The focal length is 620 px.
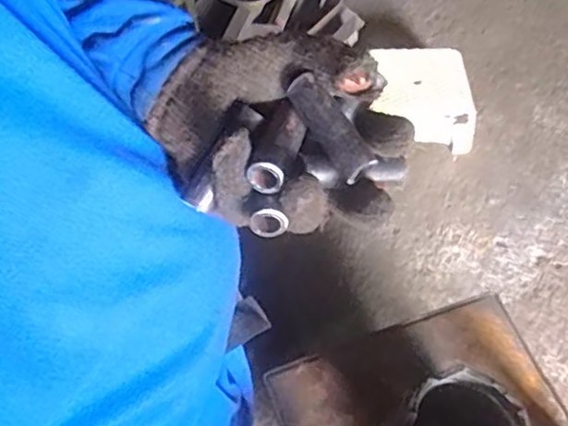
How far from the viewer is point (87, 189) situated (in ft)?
1.030

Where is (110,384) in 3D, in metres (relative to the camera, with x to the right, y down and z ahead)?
(-0.095, 0.094, 0.351)

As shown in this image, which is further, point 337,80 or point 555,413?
point 555,413

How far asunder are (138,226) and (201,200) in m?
0.038

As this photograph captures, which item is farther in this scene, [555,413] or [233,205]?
[555,413]

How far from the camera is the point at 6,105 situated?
0.874 ft

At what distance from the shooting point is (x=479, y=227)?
1620 millimetres

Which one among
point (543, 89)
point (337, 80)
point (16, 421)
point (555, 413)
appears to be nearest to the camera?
point (16, 421)

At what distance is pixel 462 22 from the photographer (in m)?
2.057

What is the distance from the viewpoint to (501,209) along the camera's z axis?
5.391ft

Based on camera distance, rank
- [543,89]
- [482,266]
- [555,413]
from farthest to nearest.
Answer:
[543,89] > [482,266] > [555,413]

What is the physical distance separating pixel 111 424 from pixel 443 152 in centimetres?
151.0

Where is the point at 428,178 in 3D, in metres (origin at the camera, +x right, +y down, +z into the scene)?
(0.396, -0.094, 1.685)

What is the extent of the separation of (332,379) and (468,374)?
10.09 inches

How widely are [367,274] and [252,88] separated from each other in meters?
1.218

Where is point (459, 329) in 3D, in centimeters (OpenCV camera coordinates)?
(31.5, 20.7, 110.5)

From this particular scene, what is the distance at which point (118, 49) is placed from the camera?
1.272ft

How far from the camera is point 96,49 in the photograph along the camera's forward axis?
1.259ft

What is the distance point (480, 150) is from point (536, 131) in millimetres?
194

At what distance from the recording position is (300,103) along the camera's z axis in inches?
14.29

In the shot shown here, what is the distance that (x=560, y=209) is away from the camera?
5.366 feet

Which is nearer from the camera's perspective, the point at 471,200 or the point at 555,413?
the point at 555,413

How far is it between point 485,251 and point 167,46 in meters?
1.341
